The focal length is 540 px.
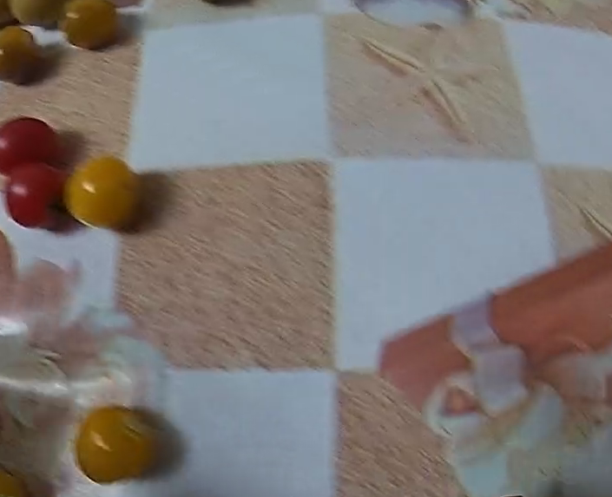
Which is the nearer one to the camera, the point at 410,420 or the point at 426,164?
the point at 410,420

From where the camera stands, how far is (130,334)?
0.149 m

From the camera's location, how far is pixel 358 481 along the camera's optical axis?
0.131m

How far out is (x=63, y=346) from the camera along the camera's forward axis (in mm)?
149

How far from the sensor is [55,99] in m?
0.182

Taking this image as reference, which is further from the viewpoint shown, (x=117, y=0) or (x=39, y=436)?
(x=117, y=0)

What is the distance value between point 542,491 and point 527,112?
0.389ft

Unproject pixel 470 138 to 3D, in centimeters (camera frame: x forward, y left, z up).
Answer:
(16.3, -5.2, 3.6)

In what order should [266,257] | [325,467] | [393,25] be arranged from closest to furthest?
[325,467], [266,257], [393,25]

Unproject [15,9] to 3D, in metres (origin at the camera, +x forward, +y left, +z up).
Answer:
(0.181, 0.114, 0.105)

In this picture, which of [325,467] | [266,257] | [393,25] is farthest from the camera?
[393,25]

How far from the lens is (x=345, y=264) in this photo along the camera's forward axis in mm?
151

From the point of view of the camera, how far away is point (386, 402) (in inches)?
5.42

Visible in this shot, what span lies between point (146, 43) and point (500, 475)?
0.187 meters

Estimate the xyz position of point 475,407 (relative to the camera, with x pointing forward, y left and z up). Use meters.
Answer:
(0.136, -0.047, -0.041)

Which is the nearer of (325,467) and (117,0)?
(325,467)

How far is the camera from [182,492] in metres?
0.133

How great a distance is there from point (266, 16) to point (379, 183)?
0.263ft

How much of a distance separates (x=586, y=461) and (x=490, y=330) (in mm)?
48

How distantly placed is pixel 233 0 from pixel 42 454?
174mm

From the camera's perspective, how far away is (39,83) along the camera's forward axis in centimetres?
18.6

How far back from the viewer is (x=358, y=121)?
0.167m

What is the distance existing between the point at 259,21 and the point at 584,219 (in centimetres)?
13.0
